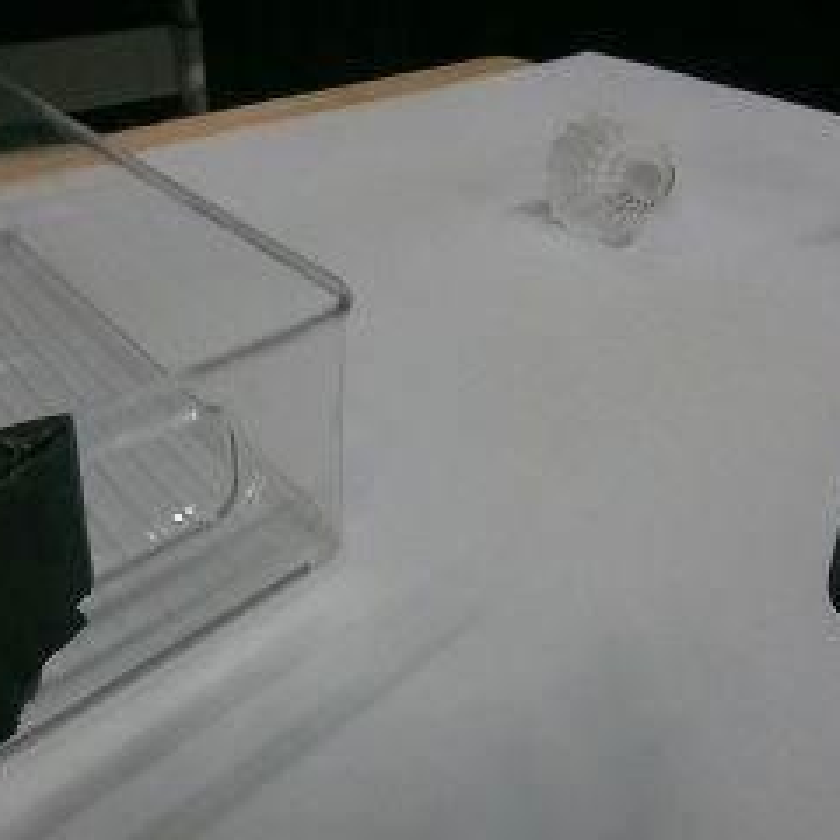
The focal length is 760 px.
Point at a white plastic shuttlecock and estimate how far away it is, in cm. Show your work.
Position in the image: (614, 173)
Endpoints: (579, 232), (634, 123)
Span in pixels = sqrt((634 - 579)^2 + (232 - 123)^2) = 122 px
True span: about 5.8 cm
Depth = focal length * true span / span in pixels = 760 * 5.8 / 122 = 36.1 cm
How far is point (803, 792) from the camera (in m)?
0.16
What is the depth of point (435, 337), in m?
0.30
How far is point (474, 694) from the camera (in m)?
0.18
